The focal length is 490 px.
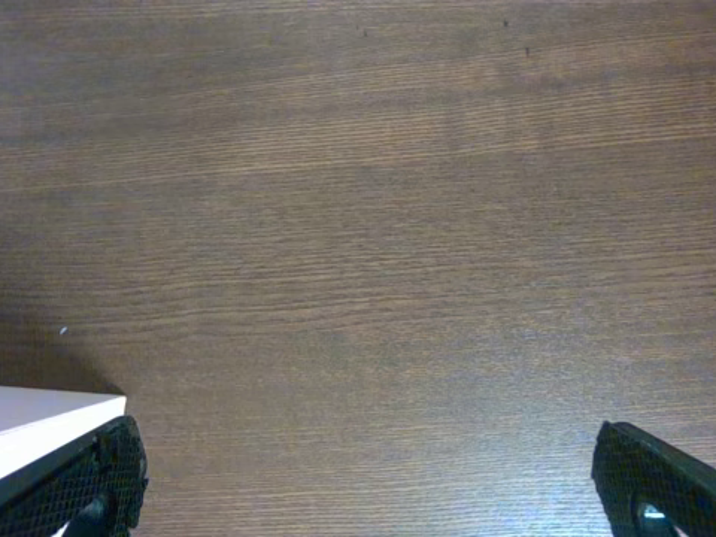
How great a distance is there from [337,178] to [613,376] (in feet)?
0.705

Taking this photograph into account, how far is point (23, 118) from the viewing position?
336mm

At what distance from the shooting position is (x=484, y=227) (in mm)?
310

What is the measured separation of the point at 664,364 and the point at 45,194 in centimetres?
41.6

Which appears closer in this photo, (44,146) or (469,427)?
(469,427)

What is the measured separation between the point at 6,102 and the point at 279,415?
0.284 m

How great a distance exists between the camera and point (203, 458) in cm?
30.1

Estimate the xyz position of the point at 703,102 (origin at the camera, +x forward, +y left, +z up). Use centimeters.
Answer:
(31.2, -23.1, 11.1)

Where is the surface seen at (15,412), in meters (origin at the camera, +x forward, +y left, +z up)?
(0.247, 0.172, -0.072)

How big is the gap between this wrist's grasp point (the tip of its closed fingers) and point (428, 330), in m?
0.213

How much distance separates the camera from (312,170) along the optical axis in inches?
12.61

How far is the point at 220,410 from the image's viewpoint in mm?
304

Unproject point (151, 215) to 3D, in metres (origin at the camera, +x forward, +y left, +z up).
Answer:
(0.322, 0.136, 0.035)

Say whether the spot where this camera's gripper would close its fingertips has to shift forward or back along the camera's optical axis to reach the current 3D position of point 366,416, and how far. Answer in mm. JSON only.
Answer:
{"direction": "forward", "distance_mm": 204}

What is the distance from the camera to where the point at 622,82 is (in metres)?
0.317

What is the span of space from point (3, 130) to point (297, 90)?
0.203m

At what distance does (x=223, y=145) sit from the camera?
0.326 metres

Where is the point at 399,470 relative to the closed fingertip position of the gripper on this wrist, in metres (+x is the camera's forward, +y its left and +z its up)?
(0.199, -0.022, -0.089)

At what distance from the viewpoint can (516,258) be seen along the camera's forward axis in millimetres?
306

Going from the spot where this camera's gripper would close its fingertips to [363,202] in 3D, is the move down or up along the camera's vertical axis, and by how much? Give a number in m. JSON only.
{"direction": "up", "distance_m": 0.078}

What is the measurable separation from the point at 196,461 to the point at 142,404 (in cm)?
4.9

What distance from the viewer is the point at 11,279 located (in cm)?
32.2

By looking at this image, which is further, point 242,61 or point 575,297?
point 242,61

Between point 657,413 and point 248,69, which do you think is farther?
point 248,69

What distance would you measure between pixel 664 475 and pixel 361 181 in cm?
26.4
